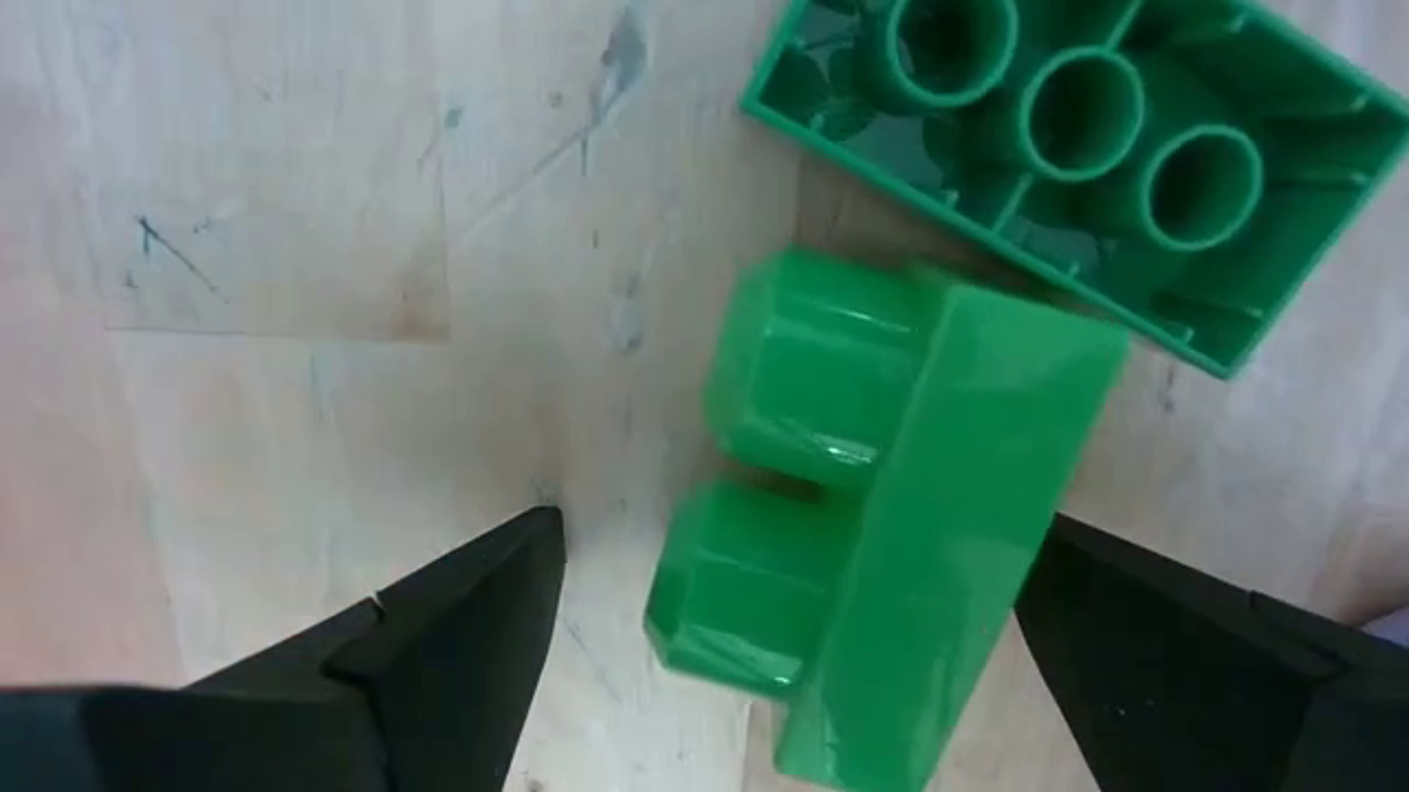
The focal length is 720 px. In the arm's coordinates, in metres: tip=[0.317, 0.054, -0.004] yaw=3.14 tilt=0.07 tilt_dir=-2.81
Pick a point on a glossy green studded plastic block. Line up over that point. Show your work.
Glossy green studded plastic block: pixel (1141, 141)
Spot straight below the gripper: (776, 527)
Error right in the picture: about 0.035 m
Error up in the picture: about 0.056 m
Picture right, in the arm's axes = (cos(yaw), sin(yaw)) = (cos(3.14), sin(3.14)) = (-1.000, 0.002)
Picture up, in the arm's axes = (-sin(yaw), cos(yaw)) = (-0.002, -1.000)
Move = error right * picture right + error up * picture up = 0.035 * (-1.000, 0.002) + 0.056 * (-0.002, -1.000) = (-0.035, -0.056) m
Target = tip + move = (0.317, 0.054) + (-0.035, -0.056) = (0.282, -0.002) m
Distance to move = sqrt((-0.035)^2 + (-0.056)^2) = 0.066 m
Lined up already (within 0.02 m)? 0.066 >= 0.02, so no
